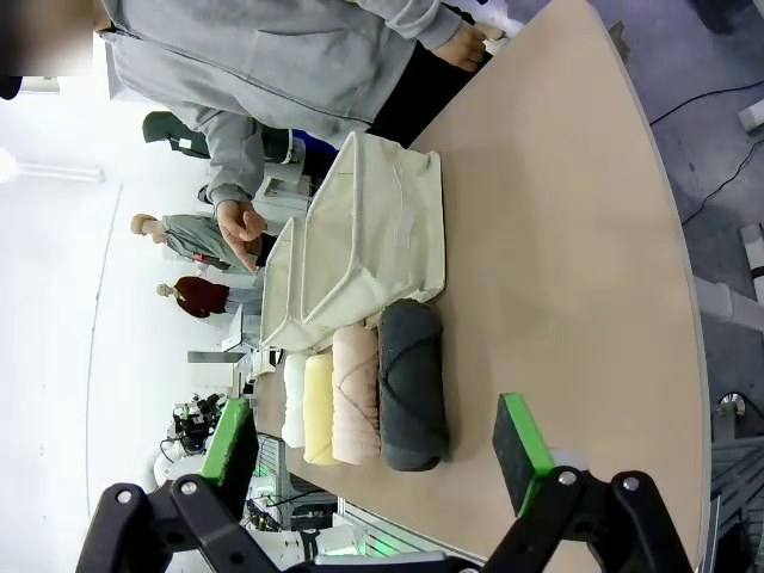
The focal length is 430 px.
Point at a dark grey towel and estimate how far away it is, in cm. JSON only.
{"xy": [412, 412], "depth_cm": 48.6}
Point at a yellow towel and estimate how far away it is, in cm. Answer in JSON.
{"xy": [316, 400], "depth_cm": 79.1}
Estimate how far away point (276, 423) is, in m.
2.229
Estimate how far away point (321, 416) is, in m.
0.781
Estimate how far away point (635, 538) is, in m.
0.073
